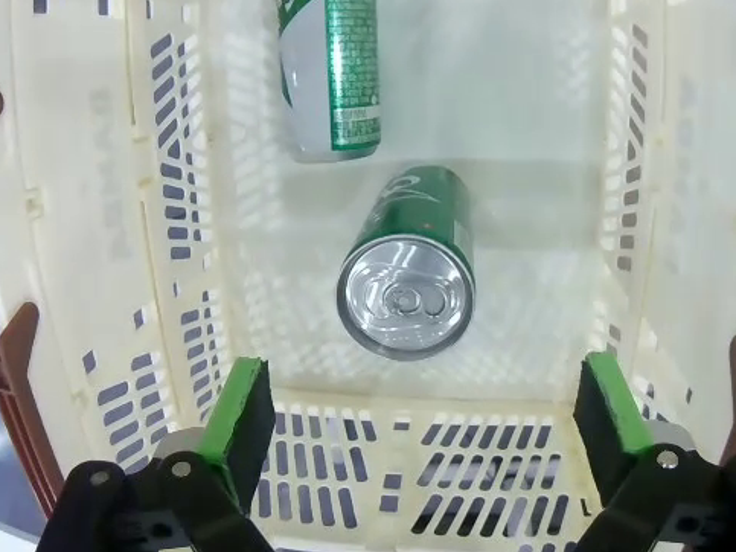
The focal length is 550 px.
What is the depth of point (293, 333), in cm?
35.3
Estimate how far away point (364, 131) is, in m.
0.273
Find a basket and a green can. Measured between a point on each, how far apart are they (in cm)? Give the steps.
Basket: at (614, 11), depth ≈ 26.6 cm
Green can: at (407, 288), depth ≈ 19.7 cm
Difference across the image ≈ 17.7 cm
Depth difference = 26.6 - 19.7 = 6.9 cm
Distance = sqrt(difference across the image^2 + depth difference^2) = sqrt(17.7^2 + 6.9^2) = 19.0 cm
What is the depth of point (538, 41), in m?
0.289
